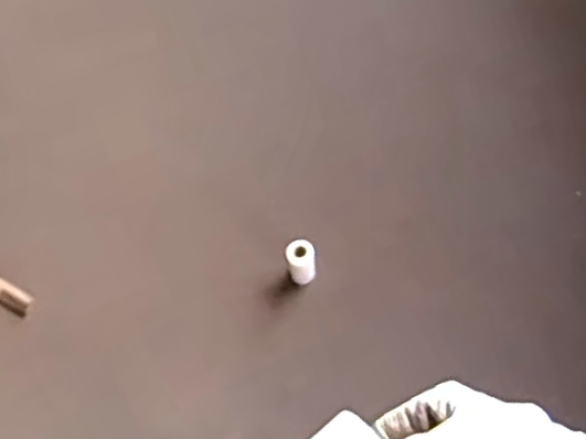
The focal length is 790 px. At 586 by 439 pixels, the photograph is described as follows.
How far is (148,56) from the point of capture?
2007 millimetres

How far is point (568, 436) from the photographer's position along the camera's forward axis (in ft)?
1.307

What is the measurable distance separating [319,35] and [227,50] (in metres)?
0.468

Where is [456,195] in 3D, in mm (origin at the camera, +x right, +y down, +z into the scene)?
(365, -52, 1730)

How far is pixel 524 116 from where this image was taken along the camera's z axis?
1.746 meters

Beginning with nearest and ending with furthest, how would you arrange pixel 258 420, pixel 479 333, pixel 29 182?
pixel 258 420 < pixel 479 333 < pixel 29 182

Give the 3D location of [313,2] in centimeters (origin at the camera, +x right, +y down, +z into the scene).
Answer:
(6.6, -63.5, 233.3)

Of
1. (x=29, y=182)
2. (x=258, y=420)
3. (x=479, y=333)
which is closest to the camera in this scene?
(x=258, y=420)

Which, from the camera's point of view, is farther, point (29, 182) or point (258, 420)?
point (29, 182)

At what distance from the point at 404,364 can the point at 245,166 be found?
57.7 cm

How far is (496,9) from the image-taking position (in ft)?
6.549

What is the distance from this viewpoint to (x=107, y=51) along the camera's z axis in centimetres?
207.7

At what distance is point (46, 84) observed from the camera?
2010 mm

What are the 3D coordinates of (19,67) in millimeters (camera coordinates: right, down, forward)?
(-702, -390, 2091)

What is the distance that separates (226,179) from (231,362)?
51.9 cm

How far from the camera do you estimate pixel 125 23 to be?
219.5 cm

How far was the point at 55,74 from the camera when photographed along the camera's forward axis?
80.04 inches

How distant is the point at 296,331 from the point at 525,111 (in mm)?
724

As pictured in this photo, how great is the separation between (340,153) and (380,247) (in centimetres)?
22.5

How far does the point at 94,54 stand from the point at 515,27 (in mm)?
1071

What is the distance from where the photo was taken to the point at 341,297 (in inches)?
63.53

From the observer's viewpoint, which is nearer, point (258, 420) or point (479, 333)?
point (258, 420)
